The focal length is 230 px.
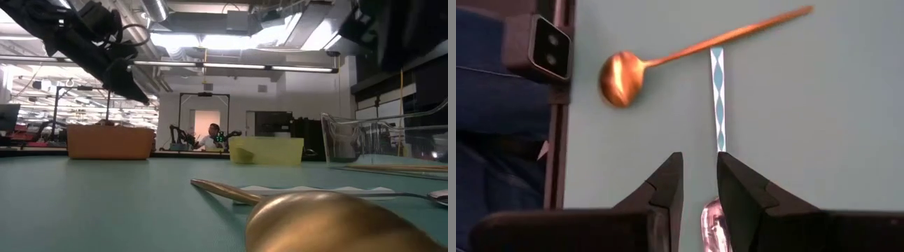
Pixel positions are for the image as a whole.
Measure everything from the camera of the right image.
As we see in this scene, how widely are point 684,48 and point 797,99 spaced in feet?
0.36

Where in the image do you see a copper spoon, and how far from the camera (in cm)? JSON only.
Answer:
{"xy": [623, 78], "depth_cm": 20.2}

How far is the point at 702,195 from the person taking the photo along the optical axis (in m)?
0.20

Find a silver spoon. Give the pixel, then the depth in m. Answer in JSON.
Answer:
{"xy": [717, 98], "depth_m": 0.206}

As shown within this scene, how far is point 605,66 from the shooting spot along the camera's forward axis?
0.679 feet

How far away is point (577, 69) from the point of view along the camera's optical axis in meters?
0.23

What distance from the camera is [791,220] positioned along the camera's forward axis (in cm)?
4.9

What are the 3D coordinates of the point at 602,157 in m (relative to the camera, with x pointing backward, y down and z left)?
(-0.215, 0.030, 0.072)

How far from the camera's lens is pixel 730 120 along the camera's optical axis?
0.663ft

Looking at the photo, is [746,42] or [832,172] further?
[746,42]

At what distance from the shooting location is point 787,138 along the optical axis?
19.3cm

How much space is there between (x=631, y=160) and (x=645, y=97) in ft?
0.20

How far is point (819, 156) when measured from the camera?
0.19m

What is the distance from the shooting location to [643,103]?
0.22 metres

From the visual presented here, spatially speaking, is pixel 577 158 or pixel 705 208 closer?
pixel 705 208

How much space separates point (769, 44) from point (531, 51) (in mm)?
200

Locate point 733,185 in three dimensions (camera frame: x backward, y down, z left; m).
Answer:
(-0.085, 0.022, -0.020)

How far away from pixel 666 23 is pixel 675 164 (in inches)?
7.02
